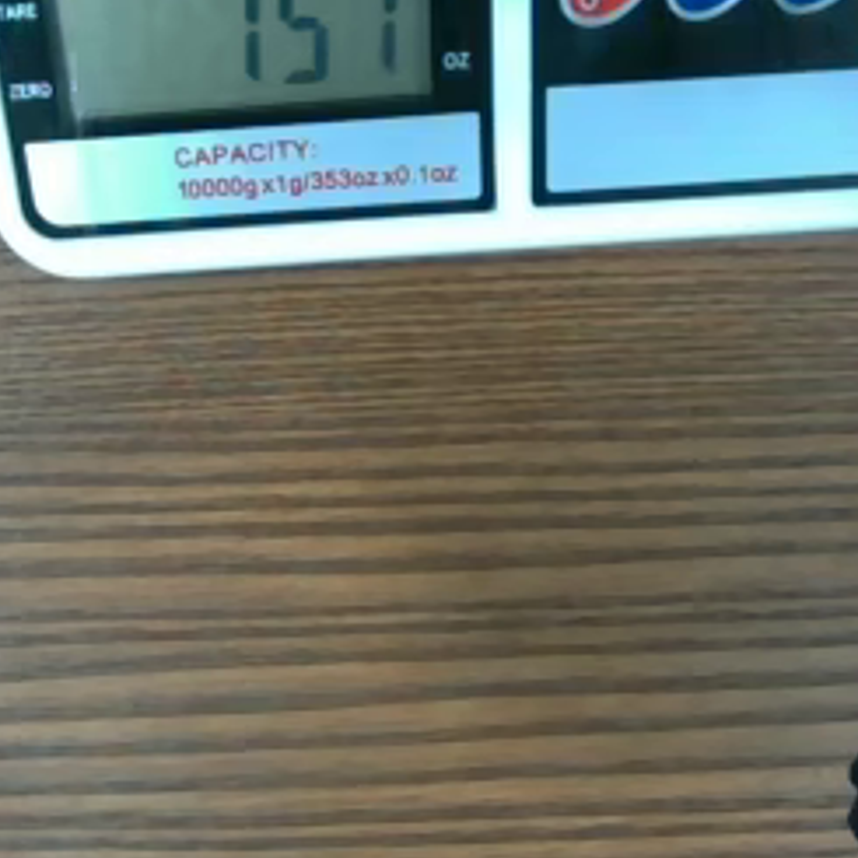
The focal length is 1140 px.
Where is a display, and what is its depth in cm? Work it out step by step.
Location: (197, 36)
Endpoints: (61, 48), (427, 20)
Size in the image = √((427 − 61)² + (48 − 20)²) = 367 px
True size ≈ 5.0 cm
Distance from the camera = focal length × true size ÷ size in the image = 1140 × 5.0 ÷ 367 = 15.5 cm
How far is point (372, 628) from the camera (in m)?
0.20
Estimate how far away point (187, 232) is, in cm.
16.5
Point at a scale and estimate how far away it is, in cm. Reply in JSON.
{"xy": [323, 57], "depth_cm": 15.7}
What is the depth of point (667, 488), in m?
0.20
